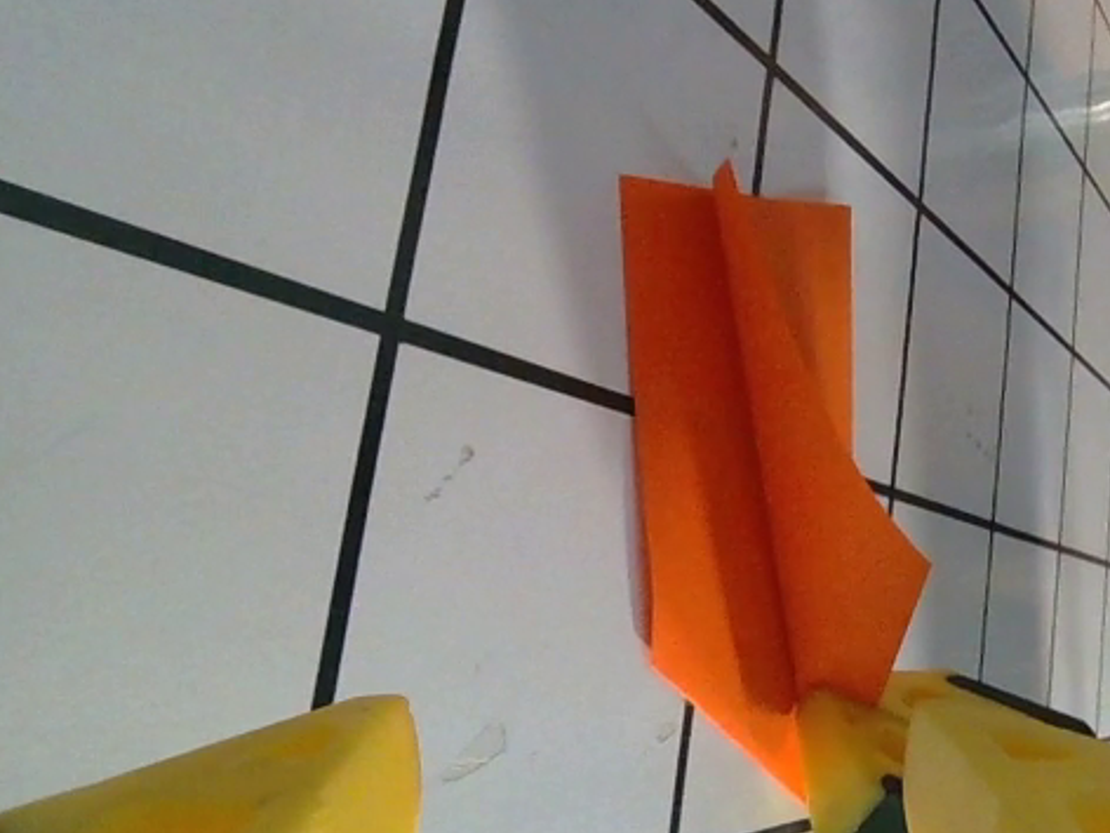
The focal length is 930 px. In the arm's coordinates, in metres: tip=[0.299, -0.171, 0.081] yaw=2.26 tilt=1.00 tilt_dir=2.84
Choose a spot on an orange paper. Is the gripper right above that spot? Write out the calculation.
Orange paper: at (781, 577)
Spot straight below the gripper: (270, 641)
Gap right in the picture ≈ 0.132 m
Gap up in the picture ≈ -0.006 m (measured in the arm's xy plane; from this camera angle, the point appears above the landing spot)
Picture right, in the arm's axes = (cos(yaw), sin(yaw)) = (cos(2.26), sin(2.26)) = (-0.636, 0.772)
Picture up, in the arm's axes = (-sin(yaw), cos(yaw)) = (-0.772, -0.636)
Move = gap right * picture right + gap up * picture up = 0.132 * (-0.636, 0.772) + (-0.006) * (-0.772, -0.636) = (-0.079, 0.106) m
Target = tip + move = (0.299, -0.171) + (-0.079, 0.106) = (0.220, -0.065) m
Length of the move = sqrt((-0.079)^2 + 0.106^2) = 0.132 m
Lined up (within 0.02 m)? 0.132 >= 0.02, so no
